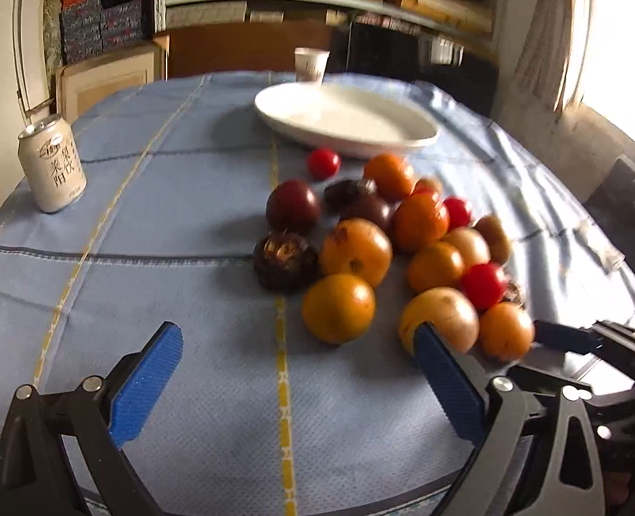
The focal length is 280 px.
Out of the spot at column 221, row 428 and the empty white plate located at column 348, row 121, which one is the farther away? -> It would be the empty white plate located at column 348, row 121.
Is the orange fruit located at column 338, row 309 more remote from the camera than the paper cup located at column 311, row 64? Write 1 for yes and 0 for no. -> 0
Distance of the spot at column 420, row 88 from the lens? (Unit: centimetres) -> That's 67.0 centimetres.
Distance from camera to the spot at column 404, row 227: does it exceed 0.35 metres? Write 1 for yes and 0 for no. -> 0
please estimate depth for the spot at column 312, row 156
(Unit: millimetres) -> Looks like 258 millimetres.
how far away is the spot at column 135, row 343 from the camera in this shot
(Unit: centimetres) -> Close to 13.3 centimetres.
